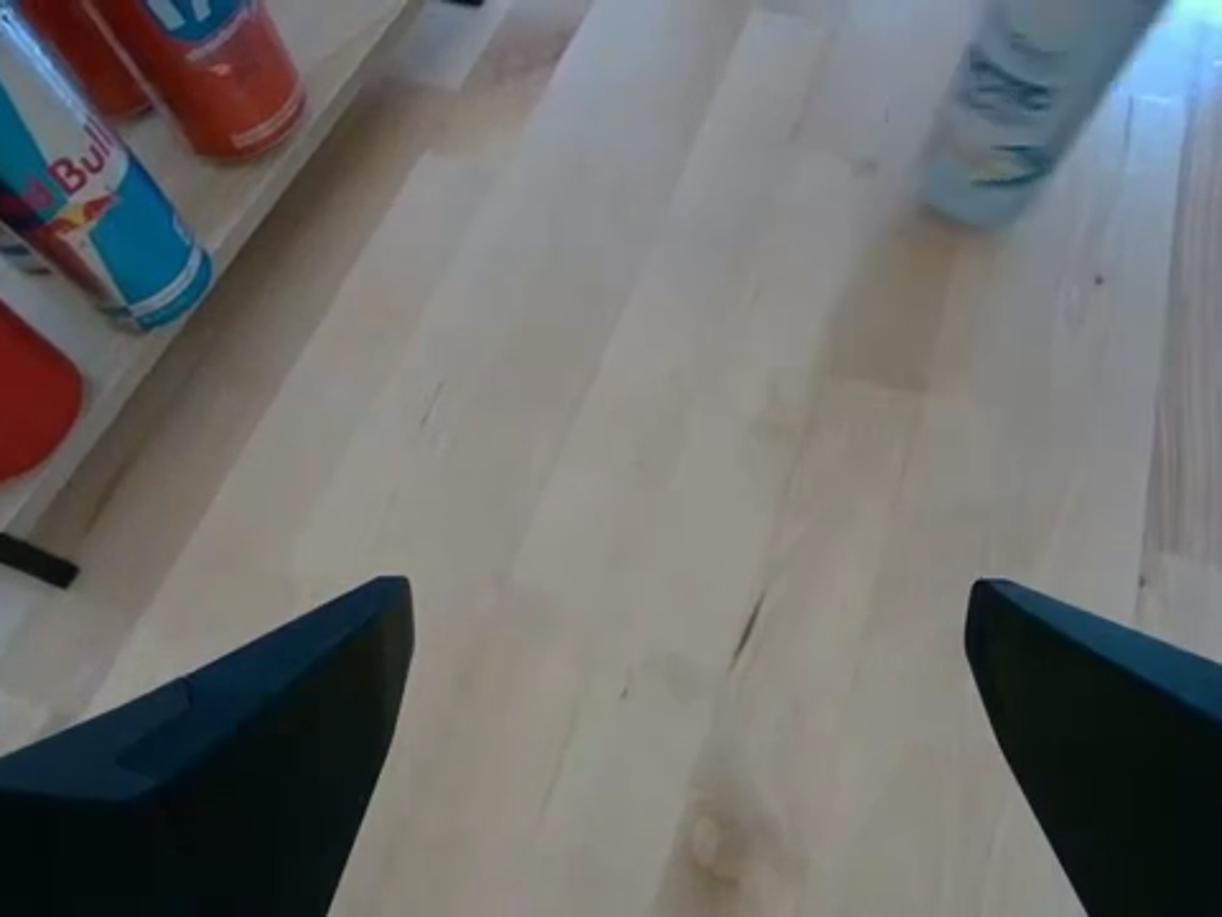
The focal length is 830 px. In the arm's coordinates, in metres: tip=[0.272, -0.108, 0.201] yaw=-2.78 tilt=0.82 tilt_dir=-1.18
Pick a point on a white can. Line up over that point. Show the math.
White can: at (1052, 47)
Going straight down, the gripper lands at: (658, 788)
Offset right in the image: about 0.151 m
Offset up in the image: about 0.247 m
Image right, in the arm's axes = (cos(yaw), sin(yaw)) = (cos(-2.78), sin(-2.78)) = (-0.935, -0.354)
Image up, in the arm's axes = (-sin(yaw), cos(yaw)) = (0.354, -0.935)
Move = offset right * image right + offset up * image up = 0.151 * (-0.935, -0.354) + 0.247 * (0.354, -0.935) = (-0.054, -0.284) m
Goal = tip + move = (0.272, -0.108) + (-0.054, -0.284) = (0.218, -0.392) m
Length of the move = sqrt((-0.054)^2 + (-0.284)^2) = 0.289 m
Lined up already (within 0.02 m)? 0.289 >= 0.02, so no
